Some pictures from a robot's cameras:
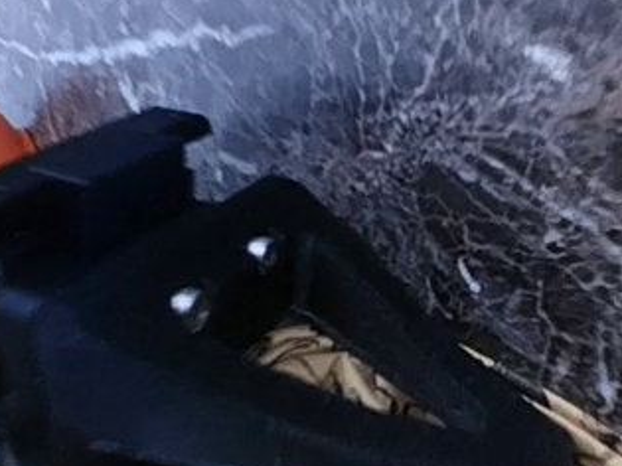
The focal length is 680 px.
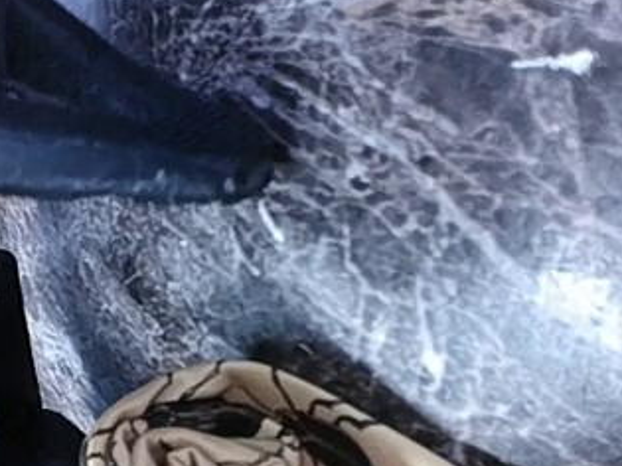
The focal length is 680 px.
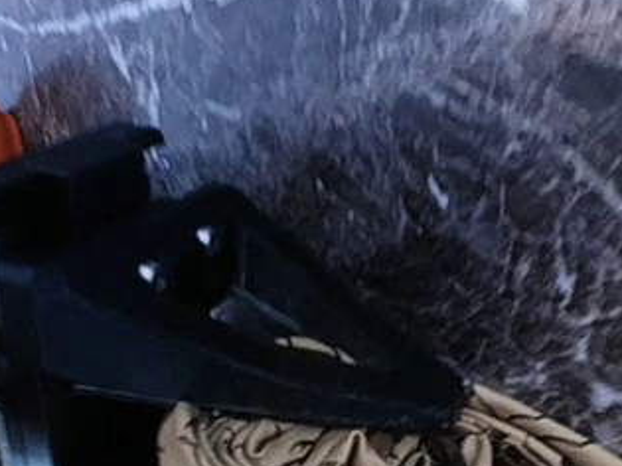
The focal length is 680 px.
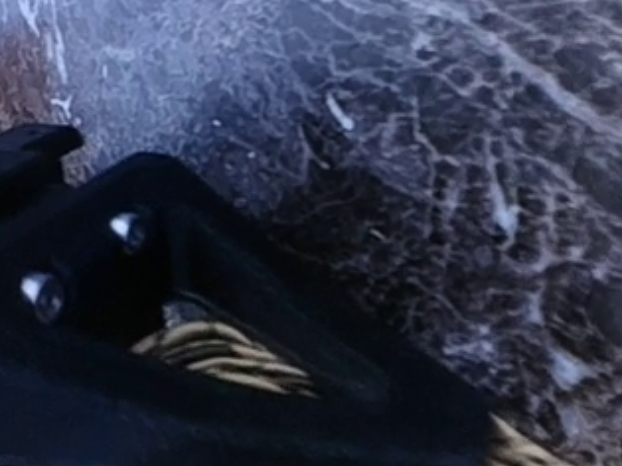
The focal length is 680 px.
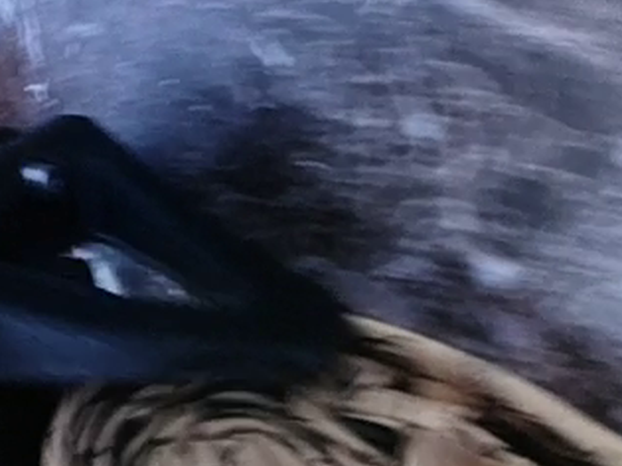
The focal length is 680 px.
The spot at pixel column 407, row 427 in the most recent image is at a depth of 3.7 inches.
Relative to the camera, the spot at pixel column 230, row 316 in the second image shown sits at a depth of 4.5 inches.
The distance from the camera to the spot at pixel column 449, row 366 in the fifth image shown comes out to 3.7 inches.
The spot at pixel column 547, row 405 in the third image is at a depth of 4.6 inches.
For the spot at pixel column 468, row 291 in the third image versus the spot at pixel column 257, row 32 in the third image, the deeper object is the spot at pixel column 257, row 32 in the third image.
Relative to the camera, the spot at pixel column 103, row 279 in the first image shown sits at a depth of 3.8 inches.
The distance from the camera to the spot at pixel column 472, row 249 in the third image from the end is 5.0 inches.
